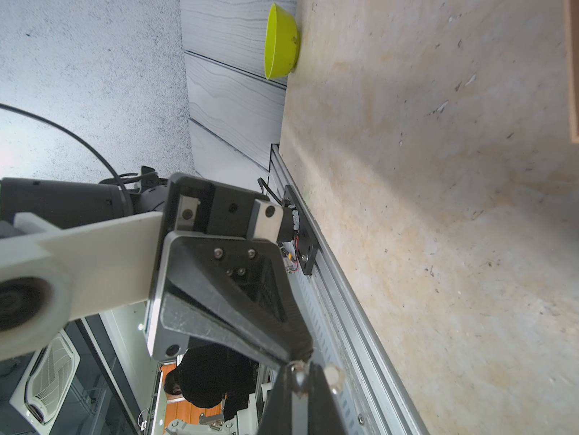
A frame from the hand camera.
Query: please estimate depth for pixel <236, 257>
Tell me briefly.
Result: 13.7 cm, roughly.
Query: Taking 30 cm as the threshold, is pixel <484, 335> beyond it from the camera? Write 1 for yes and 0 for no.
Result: 0
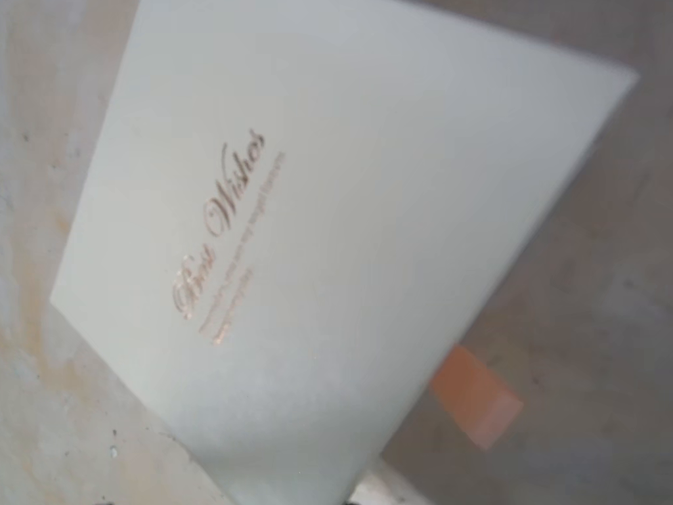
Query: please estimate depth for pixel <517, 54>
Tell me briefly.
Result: 7.1 cm, roughly.
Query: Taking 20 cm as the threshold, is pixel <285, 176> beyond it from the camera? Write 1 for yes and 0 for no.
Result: 0
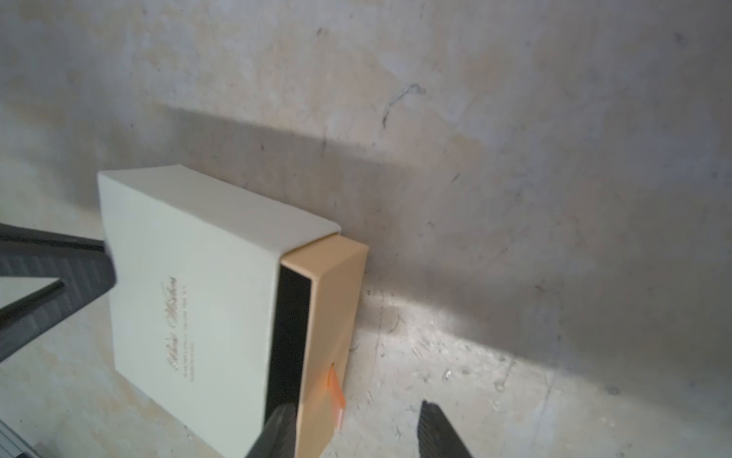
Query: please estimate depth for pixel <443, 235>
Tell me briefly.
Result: 11.2 cm, roughly.
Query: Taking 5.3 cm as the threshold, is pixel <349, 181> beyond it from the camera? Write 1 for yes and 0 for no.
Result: 1
